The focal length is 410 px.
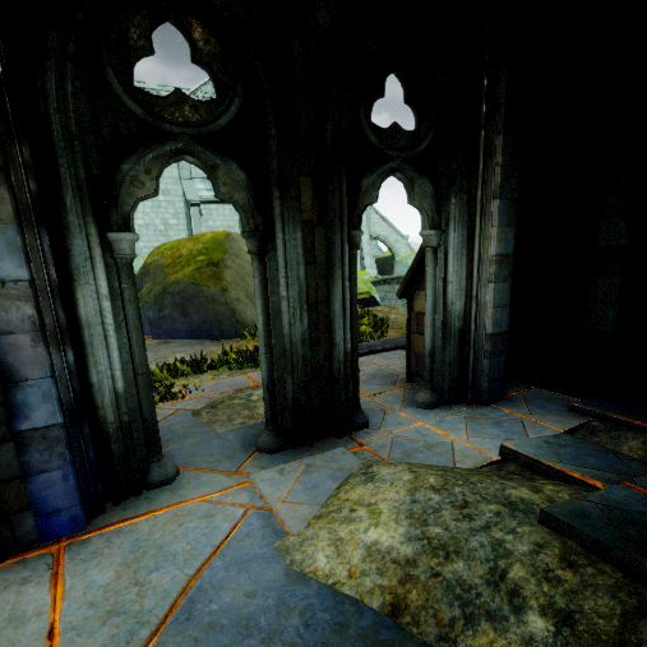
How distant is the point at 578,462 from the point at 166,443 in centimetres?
416

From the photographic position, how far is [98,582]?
254cm

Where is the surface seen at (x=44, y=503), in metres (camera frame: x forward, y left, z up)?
(2.93, 2.03, -1.32)

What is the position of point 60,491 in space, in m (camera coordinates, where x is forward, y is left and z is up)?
(2.97, 1.94, -1.25)

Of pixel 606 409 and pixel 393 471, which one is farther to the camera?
pixel 606 409

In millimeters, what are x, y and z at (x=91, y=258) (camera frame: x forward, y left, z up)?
(3165, 1735, 473)

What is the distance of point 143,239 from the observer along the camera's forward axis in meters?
25.4

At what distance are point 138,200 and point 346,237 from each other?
1.89 m

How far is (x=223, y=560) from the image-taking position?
267cm

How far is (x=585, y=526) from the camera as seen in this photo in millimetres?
2249

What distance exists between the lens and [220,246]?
14.8 metres

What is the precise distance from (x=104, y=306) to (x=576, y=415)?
515 centimetres

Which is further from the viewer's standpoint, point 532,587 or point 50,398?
point 50,398

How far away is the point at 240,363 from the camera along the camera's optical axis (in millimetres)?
8108

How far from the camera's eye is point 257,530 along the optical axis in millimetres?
2968

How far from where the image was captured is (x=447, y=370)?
5.19 m

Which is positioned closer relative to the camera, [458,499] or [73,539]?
[458,499]

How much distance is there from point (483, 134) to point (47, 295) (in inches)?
178

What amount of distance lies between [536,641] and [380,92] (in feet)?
15.3

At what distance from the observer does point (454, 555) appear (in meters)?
2.34

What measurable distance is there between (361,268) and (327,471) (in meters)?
33.7

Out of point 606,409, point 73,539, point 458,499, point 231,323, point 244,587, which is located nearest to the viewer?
point 244,587

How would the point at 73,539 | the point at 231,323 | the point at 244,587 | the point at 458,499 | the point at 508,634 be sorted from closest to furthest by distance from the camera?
the point at 508,634 < the point at 244,587 < the point at 458,499 < the point at 73,539 < the point at 231,323
